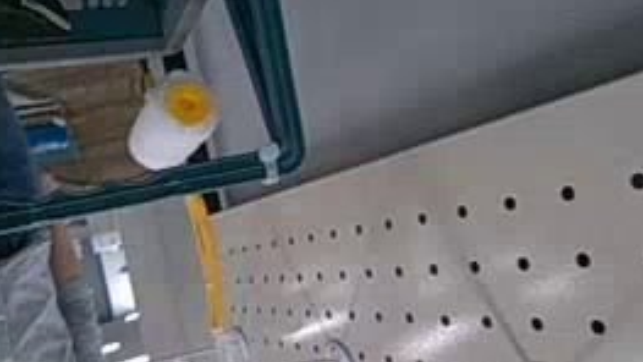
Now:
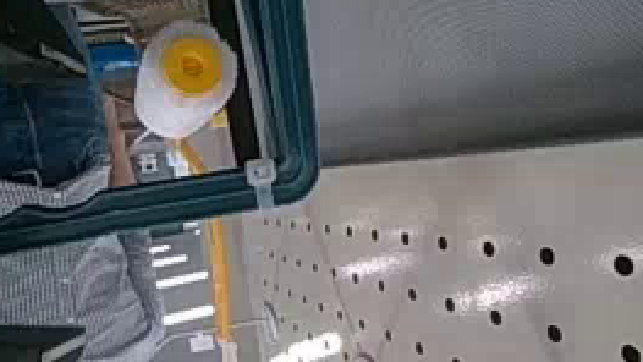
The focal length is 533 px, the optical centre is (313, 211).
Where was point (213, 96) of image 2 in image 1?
[205, 125]
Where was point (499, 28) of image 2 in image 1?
[411, 65]
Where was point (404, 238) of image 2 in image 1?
[358, 229]
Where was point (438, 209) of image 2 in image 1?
[382, 198]
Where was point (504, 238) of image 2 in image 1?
[432, 207]
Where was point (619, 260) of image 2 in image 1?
[507, 201]
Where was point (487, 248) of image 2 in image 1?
[421, 219]
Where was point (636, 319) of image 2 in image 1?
[523, 237]
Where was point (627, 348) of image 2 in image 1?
[520, 260]
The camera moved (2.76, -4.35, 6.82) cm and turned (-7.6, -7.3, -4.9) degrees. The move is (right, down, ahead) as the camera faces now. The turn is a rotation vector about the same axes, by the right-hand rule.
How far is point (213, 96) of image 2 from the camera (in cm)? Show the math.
In image 1: (205, 125)
Lens distortion: small
With the camera's turn undone = (205, 125) rotated by (7.6, 7.3, 4.9) degrees = (283, 46)
Shift in x = 283 - 213 = 70 px
Pixels from centre = 283 - 313 = -30 px
Depth = (focal length * move right - pixels from centre * move ahead) / shift = (533 * 2.76 - (-30) * 6.82) / 70 = (1471.08 - (-204.6)) / 70 = 1675.68 / 70 = 23.9 cm
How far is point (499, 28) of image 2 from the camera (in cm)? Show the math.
In image 1: (411, 65)
Lens distortion: small
With the camera's turn undone = (411, 65) rotated by (7.6, 7.3, 4.9) degrees = (506, -8)
Shift in y = -8 - 28 = -36 px
Pixels from centre = -8 - 211 = -219 px
Depth = (focal length * move down - pixels from centre * move ahead) / shift = (533 * (-4.35) - (-219) * 6.82) / (-36) = (-2318.55 - (-1493.58)) / (-36) = -824.97 / (-36) = 22.9 cm
